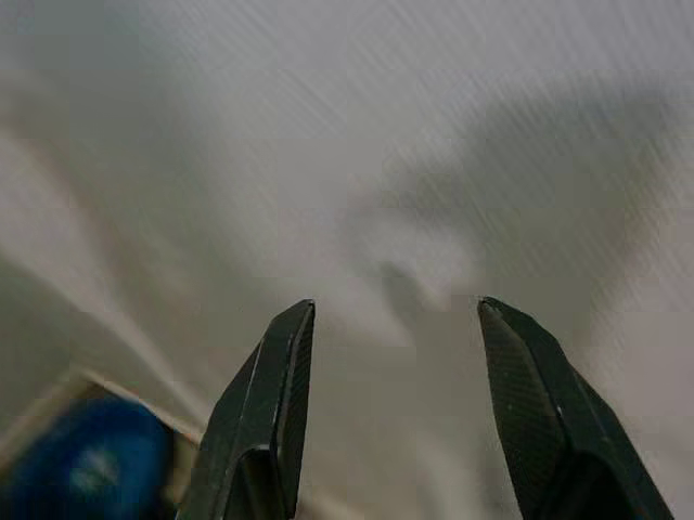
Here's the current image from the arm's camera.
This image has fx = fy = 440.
Seen from the camera, the blue basin located at 91,470 lies at a depth of 934 mm.
The spot at pixel 27,405 lies at roughly 866 mm from the camera.
Between the spot at pixel 393,179 and the spot at pixel 28,454, the nearer to the camera turns out to be the spot at pixel 393,179.
The spot at pixel 564,381 is at a depth of 77 mm.
The picture puts the spot at pixel 454,232 at a depth of 166 mm.
